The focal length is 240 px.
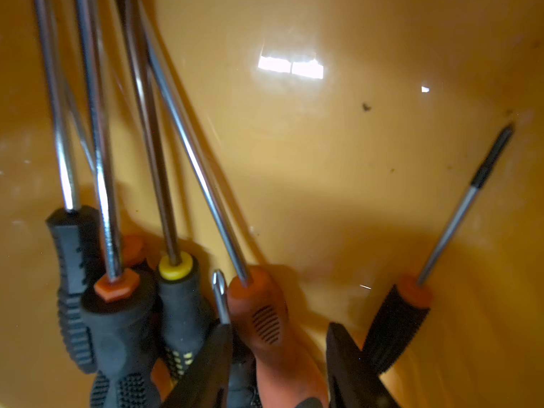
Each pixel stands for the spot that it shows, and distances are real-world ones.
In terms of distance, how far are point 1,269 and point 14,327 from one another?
0.022m

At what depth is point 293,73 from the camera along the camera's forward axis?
67mm

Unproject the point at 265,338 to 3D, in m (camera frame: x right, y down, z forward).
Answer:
(-0.002, 0.052, 0.100)

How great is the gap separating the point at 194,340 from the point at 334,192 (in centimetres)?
8.7

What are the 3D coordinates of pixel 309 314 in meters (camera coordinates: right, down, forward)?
(0.018, 0.048, 0.112)

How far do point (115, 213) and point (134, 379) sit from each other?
63mm

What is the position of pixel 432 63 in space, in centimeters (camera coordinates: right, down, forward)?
(4.0, -3.3, 5.9)

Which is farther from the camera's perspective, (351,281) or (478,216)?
(351,281)

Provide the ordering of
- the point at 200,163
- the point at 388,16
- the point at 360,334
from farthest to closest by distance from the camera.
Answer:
the point at 360,334
the point at 200,163
the point at 388,16

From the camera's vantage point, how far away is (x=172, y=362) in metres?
0.111

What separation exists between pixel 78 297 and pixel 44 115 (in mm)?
63

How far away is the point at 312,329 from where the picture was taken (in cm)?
11.5

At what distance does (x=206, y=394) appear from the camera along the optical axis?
0.231ft

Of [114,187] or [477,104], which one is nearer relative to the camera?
[477,104]

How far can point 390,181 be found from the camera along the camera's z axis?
0.076m

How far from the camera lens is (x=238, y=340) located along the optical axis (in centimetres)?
11.0

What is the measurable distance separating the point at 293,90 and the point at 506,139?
0.059 metres

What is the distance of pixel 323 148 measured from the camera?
0.075 meters

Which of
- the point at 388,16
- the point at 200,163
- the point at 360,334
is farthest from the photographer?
the point at 360,334

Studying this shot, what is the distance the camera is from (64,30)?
74mm

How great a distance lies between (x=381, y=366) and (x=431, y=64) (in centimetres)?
10.5

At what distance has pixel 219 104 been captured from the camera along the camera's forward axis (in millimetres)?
76
